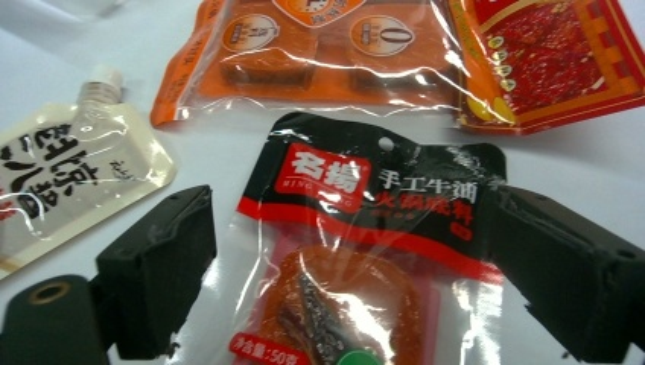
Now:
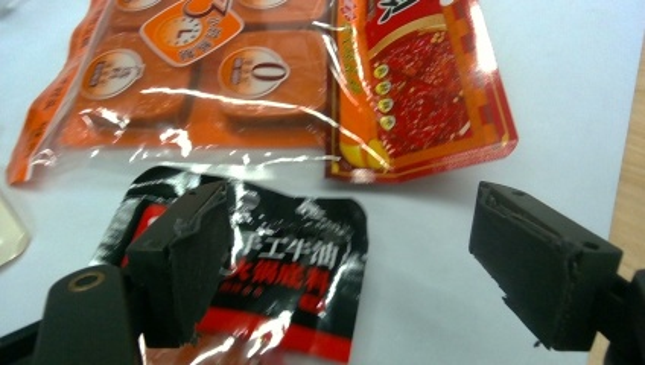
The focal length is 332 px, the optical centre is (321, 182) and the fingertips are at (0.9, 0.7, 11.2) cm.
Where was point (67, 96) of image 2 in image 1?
[204, 54]
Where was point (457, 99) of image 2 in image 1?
[585, 59]
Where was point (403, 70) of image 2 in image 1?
[521, 39]
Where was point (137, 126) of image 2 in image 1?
[273, 79]
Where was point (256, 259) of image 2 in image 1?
[398, 192]
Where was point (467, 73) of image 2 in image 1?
[596, 36]
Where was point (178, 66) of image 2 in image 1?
[311, 27]
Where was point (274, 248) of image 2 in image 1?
[414, 184]
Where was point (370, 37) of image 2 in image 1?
[480, 14]
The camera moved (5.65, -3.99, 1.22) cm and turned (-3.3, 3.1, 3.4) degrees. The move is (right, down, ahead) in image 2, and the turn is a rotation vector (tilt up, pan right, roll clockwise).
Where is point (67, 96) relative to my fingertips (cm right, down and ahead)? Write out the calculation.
In image 1: (204, 54)
Lens distortion: small
With the camera's turn undone = (204, 54) rotated by (3.3, -3.1, -3.4) degrees = (172, 37)
Parallax in x = 172 - 67 = 105 px
Pixels from centre = 172 - 321 = -149 px
Depth = (focal length · move right - pixels from centre · move ahead) / parallax = (332 · 5.65 - (-149) · 1.22) / 105 = (1875.8 - (-181.78)) / 105 = 2057.58 / 105 = 19.6 cm
Right of the camera ≈ -15.2 cm
Down from the camera ≈ -5.1 cm
From the fingertips = (right, down, depth) - fingertips = (-15.2, -5.1, 19.6) - (0.9, 0.7, 11.2) = (-16.1, -5.8, 8.4) cm
Between the fingers? no
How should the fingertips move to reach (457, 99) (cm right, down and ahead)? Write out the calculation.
In image 1: (585, 59)
Lens distortion: small
With the camera's turn undone = (585, 59) rotated by (3.3, -3.1, -3.4) degrees = (555, 27)
Parallax in x = 555 - 457 = 98 px
Pixels from centre = 555 - 321 = 234 px
Depth = (focal length · move right - pixels from centre · move ahead) / parallax = (332 · 5.65 - 234 · 1.22) / 98 = (1875.8 - 285.48) / 98 = 1590.32 / 98 = 16.2 cm
Right of the camera = (x - centre x) · depth / focal length = (457 - 321) · 16.2 / 332 = 6.6 cm
Down from the camera = (y - centre y) · depth / focal length = (99 - 182) · 16.2 / 332 = -4.0 cm
From the fingertips = (right, down, depth) - fingertips = (6.6, -4.0, 16.2) - (0.9, 0.7, 11.2) = (5.7, -4.7, 5.0) cm
Between the fingers? no
